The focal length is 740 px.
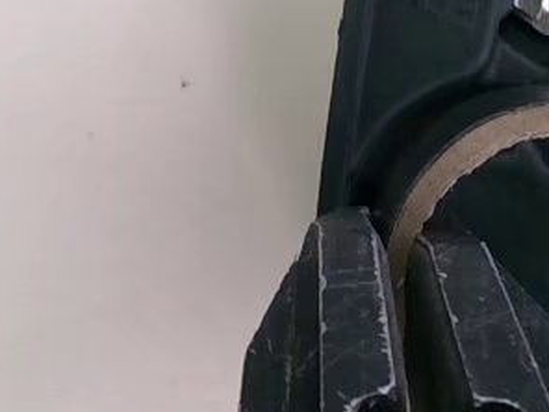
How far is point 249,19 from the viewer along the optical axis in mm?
147

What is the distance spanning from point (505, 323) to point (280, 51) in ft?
0.288

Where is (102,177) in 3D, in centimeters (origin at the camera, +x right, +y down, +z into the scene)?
(-3.3, -0.6, 14.6)

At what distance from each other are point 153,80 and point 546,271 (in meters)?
0.082

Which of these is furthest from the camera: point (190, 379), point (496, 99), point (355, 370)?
point (190, 379)

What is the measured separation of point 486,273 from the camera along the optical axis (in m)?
0.086

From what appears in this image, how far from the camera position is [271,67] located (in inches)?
5.75

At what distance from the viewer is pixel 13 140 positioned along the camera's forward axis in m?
0.147

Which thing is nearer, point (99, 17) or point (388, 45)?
point (388, 45)

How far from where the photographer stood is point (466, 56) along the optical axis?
12.0 centimetres

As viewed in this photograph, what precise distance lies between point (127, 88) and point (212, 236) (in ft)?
0.110

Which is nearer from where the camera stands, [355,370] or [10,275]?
[355,370]

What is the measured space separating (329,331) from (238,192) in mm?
77

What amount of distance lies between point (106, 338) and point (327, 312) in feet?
0.268

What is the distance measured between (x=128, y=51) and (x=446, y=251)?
82 mm

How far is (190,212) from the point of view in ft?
0.477

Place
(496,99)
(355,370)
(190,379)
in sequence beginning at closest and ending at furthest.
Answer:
1. (355,370)
2. (496,99)
3. (190,379)

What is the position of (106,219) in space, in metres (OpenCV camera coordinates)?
(-0.032, 0.003, 0.146)

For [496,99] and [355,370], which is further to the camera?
[496,99]

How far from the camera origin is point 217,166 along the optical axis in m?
0.146

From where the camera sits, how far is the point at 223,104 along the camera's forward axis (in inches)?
5.76

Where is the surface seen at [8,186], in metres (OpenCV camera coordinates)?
(-0.051, -0.004, 0.147)

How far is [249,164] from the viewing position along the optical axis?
14.5cm
